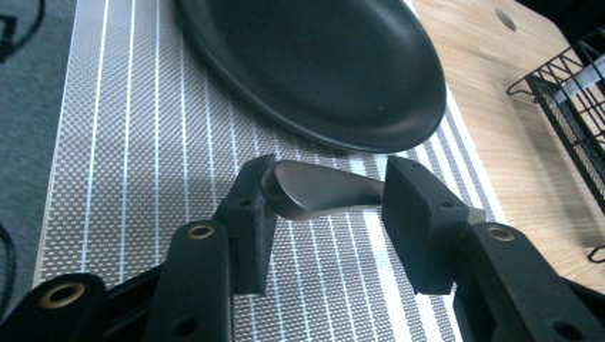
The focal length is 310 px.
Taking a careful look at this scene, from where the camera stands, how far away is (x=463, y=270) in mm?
74

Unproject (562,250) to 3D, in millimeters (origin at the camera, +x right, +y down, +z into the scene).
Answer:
(236, 72, 279)

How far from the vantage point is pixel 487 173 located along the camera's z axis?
276 mm

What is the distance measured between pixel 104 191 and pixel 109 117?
0.037m

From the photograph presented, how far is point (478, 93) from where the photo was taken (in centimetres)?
33.7

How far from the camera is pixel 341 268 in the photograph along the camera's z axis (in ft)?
0.548

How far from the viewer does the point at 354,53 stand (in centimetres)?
24.2

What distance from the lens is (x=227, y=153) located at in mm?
165

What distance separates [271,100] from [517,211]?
9.57 inches

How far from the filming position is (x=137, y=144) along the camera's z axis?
0.145 m

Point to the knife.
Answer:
(314,193)

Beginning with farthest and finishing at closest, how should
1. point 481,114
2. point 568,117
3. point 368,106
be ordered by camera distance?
1. point 568,117
2. point 481,114
3. point 368,106

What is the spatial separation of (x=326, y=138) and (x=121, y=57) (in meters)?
0.115

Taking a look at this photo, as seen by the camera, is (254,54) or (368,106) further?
(368,106)

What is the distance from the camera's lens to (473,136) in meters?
0.291

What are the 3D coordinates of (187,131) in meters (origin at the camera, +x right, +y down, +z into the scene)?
(-0.059, -0.020, 0.159)

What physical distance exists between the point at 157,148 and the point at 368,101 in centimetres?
14.5

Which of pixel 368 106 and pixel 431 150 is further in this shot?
pixel 431 150
